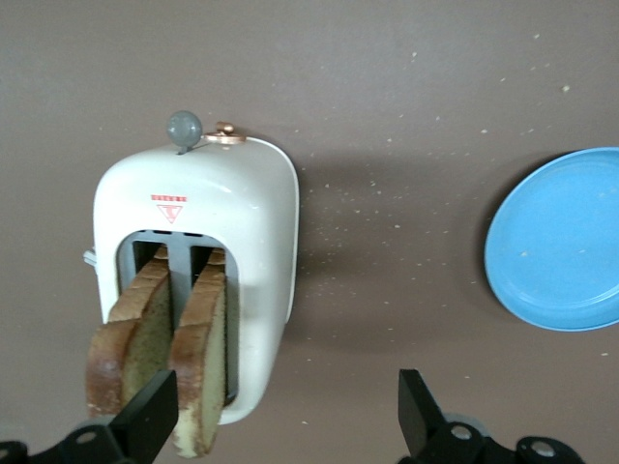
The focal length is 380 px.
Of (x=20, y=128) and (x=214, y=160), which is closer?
(x=214, y=160)

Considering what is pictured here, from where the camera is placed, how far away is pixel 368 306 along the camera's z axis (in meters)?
0.442

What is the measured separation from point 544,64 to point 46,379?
69.9 cm

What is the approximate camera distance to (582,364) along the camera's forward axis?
45.0cm

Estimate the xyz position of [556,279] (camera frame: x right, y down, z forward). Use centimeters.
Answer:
(26.8, 4.8, 40.8)

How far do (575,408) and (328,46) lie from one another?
20.56 inches

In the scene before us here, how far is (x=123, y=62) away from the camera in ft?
1.223

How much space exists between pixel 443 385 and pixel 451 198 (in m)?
0.240

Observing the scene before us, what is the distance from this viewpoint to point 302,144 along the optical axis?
0.388 meters

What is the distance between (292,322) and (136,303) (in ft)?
0.806

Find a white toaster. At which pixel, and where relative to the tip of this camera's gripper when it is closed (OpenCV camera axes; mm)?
(247, 232), offset (-34, -65, 89)

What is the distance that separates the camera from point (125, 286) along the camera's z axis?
0.273 meters

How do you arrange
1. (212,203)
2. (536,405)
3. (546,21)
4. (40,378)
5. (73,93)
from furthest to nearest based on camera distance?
(40,378) > (536,405) > (73,93) > (546,21) > (212,203)

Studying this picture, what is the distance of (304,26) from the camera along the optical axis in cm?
35.4

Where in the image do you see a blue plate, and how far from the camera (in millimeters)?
[561, 242], 396 millimeters

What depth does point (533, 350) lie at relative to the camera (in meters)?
0.447

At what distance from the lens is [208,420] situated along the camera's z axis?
234mm

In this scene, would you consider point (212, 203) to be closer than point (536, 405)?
Yes

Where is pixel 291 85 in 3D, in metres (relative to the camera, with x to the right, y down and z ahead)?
(-0.021, -0.149, 0.371)
